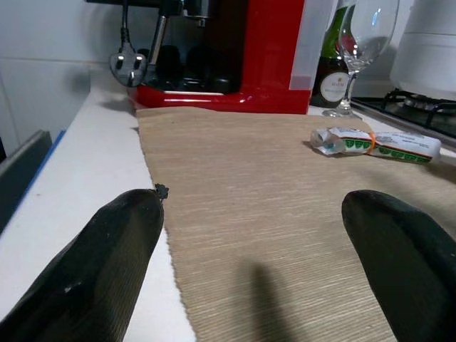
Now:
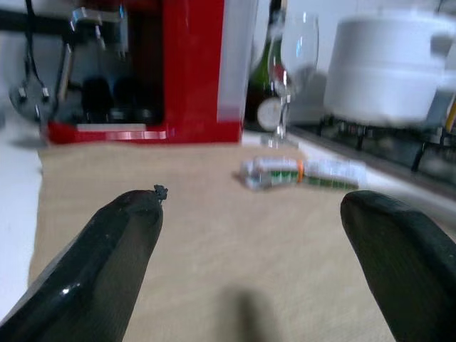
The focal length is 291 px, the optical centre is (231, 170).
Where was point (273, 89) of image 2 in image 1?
[341, 62]
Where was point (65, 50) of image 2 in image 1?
[160, 21]
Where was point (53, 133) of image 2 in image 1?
[141, 96]
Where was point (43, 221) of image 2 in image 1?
[154, 168]
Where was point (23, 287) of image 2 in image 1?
hidden
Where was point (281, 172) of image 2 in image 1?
[354, 142]
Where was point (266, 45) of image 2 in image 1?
[336, 16]
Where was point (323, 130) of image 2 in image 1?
[388, 104]
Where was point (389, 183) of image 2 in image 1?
out of view
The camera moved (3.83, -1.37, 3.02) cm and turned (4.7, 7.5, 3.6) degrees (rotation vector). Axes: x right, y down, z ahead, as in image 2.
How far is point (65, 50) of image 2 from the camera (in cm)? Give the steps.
In image 1: (160, 21)
Lens distortion: small
Without the rotation = (160, 21) rotated by (-4.7, -7.5, -3.6) degrees = (113, 50)
Parallax in x = 113 − 65 = 48 px
Pixels from centre = 113 − 231 = -118 px
Depth = (focal length × move right − pixels from centre × move ahead) ÷ parallax = (291 × 3.83 − (-118) × 3.02) ÷ 48 = (1114.53 − (-356.36)) ÷ 48 = 1470.89 ÷ 48 = 30.6 cm
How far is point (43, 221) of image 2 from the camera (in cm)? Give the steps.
In image 1: (154, 168)
Lens distortion: small
Without the rotation = (154, 168) rotated by (-4.7, -7.5, -3.6) degrees = (112, 199)
Parallax in x = 112 − 43 = 69 px
Pixels from centre = 112 − 231 = -119 px
Depth = (focal length × move right − pixels from centre × move ahead) ÷ parallax = (291 × 3.83 − (-119) × 3.02) ÷ 69 = (1114.53 − (-359.38)) ÷ 69 = 1473.91 ÷ 69 = 21.4 cm
